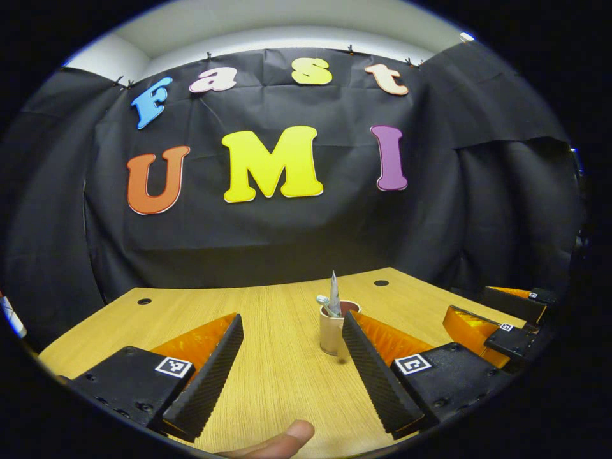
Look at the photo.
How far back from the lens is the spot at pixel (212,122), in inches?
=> 24.9 inches
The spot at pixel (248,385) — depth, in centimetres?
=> 22.6 centimetres
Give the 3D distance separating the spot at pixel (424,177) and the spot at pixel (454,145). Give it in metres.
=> 0.293 metres
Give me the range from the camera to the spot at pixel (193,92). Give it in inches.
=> 23.2 inches
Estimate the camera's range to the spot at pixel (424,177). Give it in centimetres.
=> 78.4 centimetres
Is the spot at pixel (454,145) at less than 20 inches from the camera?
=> No
